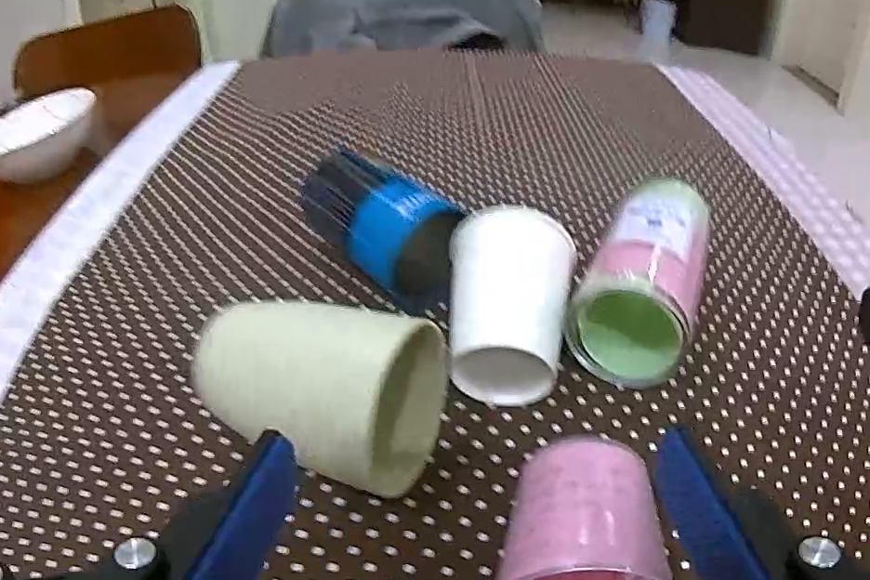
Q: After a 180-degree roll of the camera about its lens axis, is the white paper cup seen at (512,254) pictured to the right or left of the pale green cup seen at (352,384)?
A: left
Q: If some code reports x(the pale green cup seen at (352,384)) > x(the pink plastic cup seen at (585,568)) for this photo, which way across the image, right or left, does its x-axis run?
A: left
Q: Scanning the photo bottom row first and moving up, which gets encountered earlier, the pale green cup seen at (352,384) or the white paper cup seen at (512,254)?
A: the pale green cup
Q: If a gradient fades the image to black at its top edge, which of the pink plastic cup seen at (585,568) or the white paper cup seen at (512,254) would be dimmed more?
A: the white paper cup
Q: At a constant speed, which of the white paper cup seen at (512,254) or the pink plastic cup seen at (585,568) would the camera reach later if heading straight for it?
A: the white paper cup
